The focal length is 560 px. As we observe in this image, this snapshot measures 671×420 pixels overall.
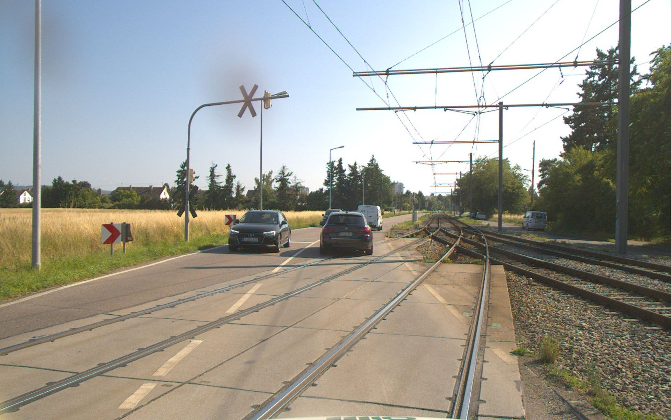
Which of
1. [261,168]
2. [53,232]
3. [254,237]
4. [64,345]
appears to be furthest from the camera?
[261,168]

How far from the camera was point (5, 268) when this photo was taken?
37.7 feet

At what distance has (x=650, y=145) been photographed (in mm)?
28242

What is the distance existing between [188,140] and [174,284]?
39.1 feet

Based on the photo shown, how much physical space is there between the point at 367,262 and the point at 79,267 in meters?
7.85

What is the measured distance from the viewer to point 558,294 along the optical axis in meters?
11.5

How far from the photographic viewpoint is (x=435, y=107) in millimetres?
24377

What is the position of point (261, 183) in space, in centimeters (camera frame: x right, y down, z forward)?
(-517, -140, 3657)

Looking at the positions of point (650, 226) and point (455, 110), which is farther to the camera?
point (650, 226)

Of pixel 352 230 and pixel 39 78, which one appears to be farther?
pixel 352 230

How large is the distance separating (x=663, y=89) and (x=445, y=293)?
24148mm

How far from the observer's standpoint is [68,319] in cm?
782

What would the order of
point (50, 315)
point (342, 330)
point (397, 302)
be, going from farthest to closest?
point (397, 302)
point (50, 315)
point (342, 330)

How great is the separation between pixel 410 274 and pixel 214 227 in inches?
704

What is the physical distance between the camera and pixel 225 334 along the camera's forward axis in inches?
274

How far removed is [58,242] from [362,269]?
796 centimetres

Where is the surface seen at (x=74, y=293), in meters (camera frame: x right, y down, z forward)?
(-4.58, 1.42, 9.68)

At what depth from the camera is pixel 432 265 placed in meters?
16.2

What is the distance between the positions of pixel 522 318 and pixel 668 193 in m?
24.1

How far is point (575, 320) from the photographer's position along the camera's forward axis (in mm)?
8663

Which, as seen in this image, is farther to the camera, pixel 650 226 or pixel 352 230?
pixel 650 226

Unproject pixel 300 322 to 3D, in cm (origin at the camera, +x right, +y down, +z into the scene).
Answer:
(-55, 151, 773)

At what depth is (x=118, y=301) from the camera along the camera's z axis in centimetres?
936
